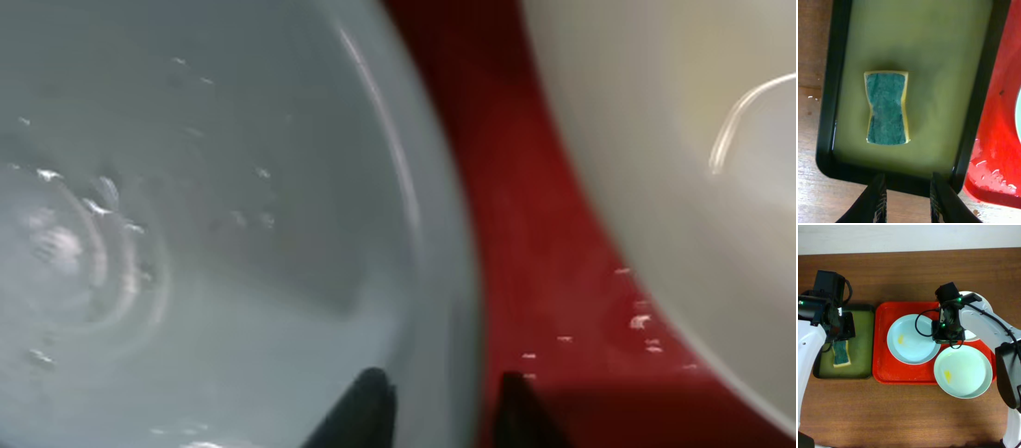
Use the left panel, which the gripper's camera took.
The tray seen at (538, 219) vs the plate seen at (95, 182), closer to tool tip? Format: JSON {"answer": "tray"}
